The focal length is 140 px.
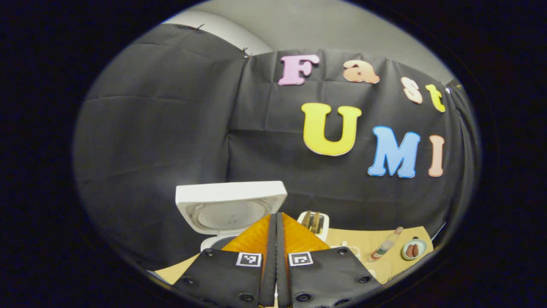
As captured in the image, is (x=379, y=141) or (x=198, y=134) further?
(x=198, y=134)

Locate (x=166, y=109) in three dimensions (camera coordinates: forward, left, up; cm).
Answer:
(53.2, 59.9, 29.6)

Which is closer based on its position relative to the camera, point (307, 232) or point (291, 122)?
point (307, 232)

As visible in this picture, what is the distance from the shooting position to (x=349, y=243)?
0.496 m

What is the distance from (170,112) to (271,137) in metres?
0.650

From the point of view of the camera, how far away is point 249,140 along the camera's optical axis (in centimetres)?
90.2

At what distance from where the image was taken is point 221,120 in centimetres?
86.4

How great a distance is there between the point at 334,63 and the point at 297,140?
69.9 cm

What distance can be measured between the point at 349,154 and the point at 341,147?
0.224ft

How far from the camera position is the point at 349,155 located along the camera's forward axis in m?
0.698

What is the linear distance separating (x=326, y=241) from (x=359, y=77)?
3.740ft

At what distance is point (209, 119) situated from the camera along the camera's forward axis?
78.8 centimetres

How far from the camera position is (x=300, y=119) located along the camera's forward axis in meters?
0.791

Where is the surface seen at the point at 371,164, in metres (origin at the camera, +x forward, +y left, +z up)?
(0.649, -0.562, -0.047)

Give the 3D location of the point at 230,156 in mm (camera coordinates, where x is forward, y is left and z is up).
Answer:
(954, 316, 1)

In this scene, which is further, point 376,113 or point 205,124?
point 205,124

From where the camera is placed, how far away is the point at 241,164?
92.7 centimetres

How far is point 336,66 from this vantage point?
26.23 inches

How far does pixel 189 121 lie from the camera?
2.214 ft

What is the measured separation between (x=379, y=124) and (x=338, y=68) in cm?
50.4

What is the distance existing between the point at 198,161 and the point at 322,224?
0.795 meters
